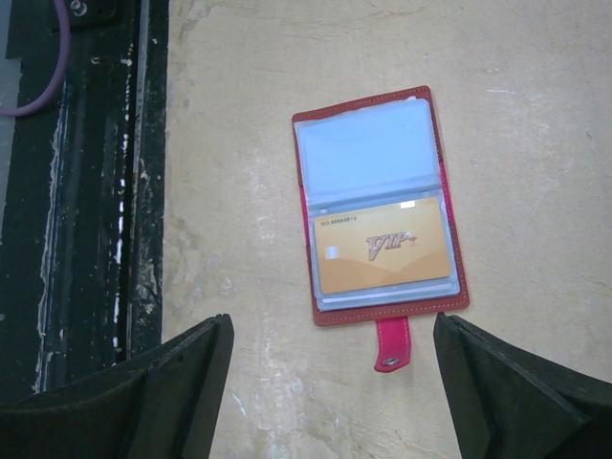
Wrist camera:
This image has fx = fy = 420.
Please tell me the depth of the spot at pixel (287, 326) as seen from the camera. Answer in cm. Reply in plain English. The spot at pixel (287, 326) lies at roughly 29.3 cm from the camera.
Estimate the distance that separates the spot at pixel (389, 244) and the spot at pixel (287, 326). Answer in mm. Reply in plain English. The vector from the spot at pixel (389, 244) to the spot at pixel (287, 326) has a length of 92 mm.
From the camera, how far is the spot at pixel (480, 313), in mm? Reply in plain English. The spot at pixel (480, 313) has a depth from the camera of 260 mm.
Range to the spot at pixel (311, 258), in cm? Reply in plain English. The range from the camera to the spot at pixel (311, 258) is 28.9 cm.
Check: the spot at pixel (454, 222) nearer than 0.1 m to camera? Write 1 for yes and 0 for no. 0
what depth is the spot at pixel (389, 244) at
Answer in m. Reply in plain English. The spot at pixel (389, 244) has a depth from the camera of 0.273 m.
